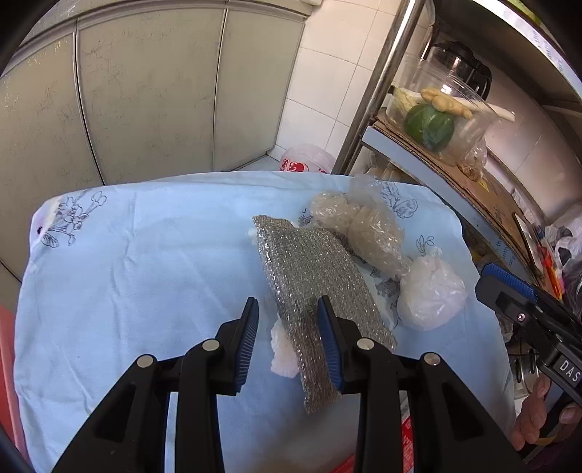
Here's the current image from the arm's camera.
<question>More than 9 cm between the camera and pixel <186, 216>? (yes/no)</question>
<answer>yes</answer>
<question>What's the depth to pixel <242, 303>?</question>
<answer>15.0 cm</answer>
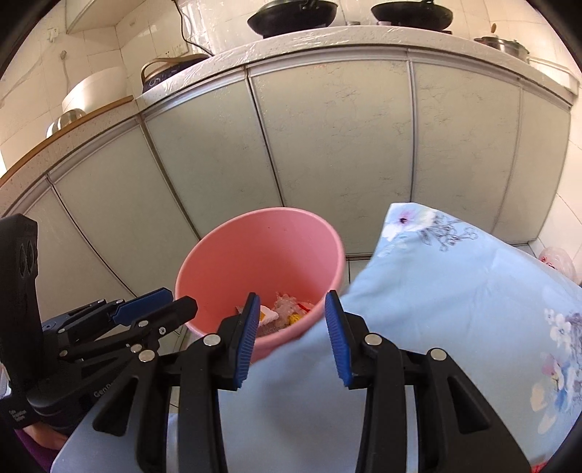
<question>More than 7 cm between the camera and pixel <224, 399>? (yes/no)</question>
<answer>yes</answer>
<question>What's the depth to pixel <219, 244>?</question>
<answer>34.5 cm</answer>
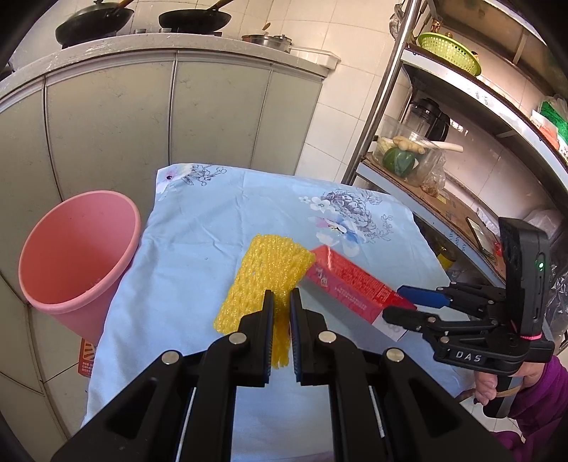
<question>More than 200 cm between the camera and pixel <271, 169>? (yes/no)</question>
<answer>no</answer>
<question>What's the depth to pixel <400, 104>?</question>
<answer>70.2 cm</answer>
